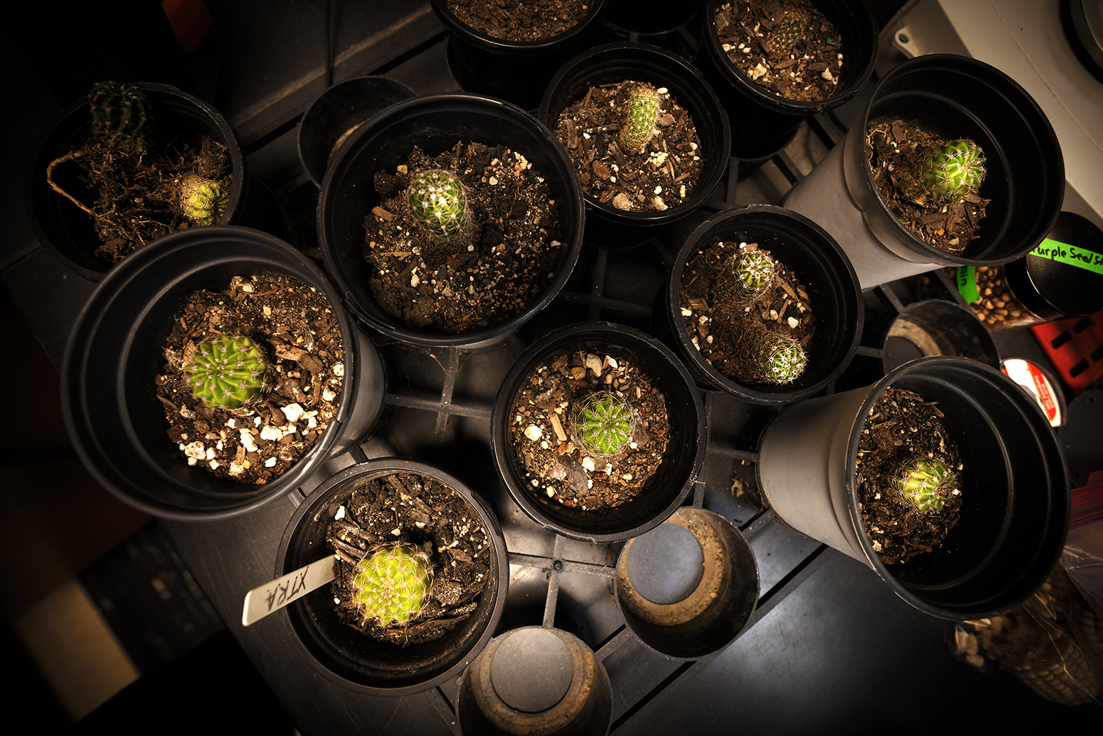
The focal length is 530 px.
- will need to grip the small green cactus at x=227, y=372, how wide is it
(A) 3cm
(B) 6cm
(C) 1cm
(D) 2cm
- (A)
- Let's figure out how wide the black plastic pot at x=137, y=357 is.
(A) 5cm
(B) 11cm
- (B)
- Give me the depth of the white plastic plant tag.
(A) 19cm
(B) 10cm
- (A)
